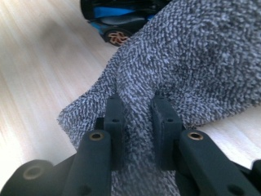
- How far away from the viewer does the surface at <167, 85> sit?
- The surface at <167, 85> sits about 9.4 centimeters away.
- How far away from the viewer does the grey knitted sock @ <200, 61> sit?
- The grey knitted sock @ <200, 61> sits about 8.9 centimeters away.
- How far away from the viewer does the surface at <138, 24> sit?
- The surface at <138, 24> sits about 13.1 centimeters away.
